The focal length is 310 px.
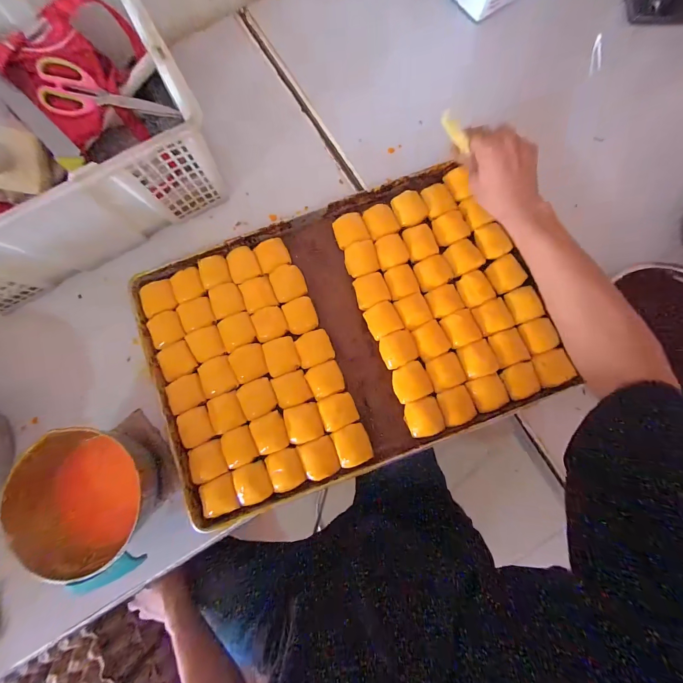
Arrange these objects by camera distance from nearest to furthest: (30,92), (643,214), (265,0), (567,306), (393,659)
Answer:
(567,306)
(393,659)
(30,92)
(265,0)
(643,214)

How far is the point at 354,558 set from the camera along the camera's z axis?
534mm

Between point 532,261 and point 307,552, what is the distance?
576 mm

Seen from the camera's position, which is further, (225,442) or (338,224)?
(338,224)

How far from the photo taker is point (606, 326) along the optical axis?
1.093 ft

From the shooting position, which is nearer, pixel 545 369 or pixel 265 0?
pixel 545 369

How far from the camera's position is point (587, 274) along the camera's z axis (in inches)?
13.42

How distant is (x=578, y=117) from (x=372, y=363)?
2.933 ft

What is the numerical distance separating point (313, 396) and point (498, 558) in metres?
0.897

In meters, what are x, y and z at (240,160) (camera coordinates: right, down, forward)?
(-0.168, -0.302, 0.522)

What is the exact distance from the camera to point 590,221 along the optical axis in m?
0.821

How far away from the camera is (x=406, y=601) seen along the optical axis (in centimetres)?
47.3

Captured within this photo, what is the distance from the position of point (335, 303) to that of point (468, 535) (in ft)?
1.356

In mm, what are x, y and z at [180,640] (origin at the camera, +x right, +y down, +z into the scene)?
(-227, 423, 442)

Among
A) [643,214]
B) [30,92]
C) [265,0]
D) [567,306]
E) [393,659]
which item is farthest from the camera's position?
[643,214]

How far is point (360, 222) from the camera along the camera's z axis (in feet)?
1.649

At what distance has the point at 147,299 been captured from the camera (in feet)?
1.624

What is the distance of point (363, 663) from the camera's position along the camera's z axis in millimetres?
442

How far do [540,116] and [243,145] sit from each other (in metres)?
0.861

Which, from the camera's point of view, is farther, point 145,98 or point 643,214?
point 643,214

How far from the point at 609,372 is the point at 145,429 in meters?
0.608

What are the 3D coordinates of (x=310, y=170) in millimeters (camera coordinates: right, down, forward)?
(-55, -302, 551)

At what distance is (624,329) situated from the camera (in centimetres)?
31.9
